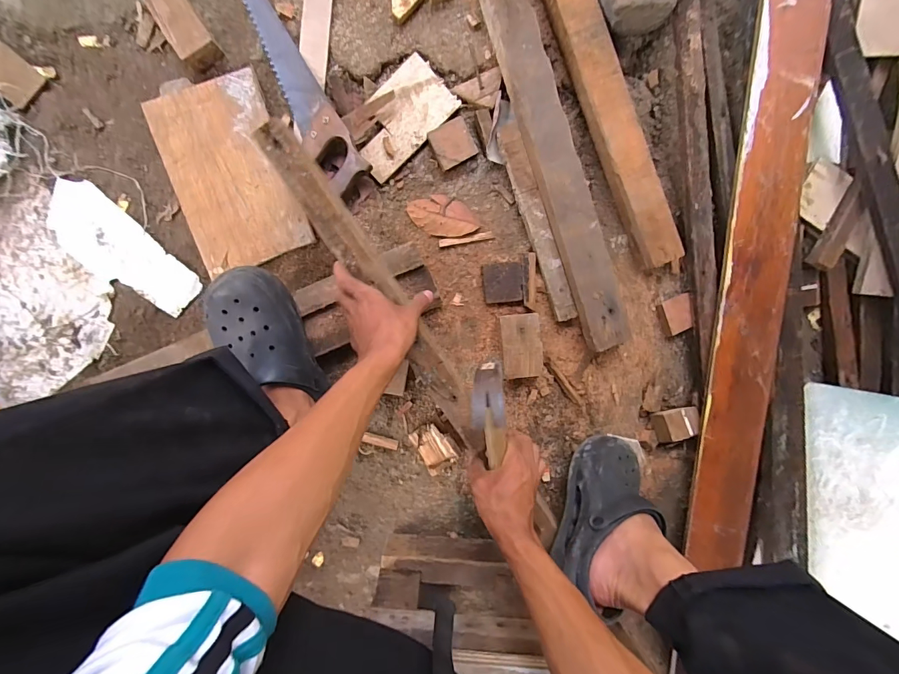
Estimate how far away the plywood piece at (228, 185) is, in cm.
59.1
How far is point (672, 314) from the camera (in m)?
0.624
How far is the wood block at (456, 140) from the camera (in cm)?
60.9
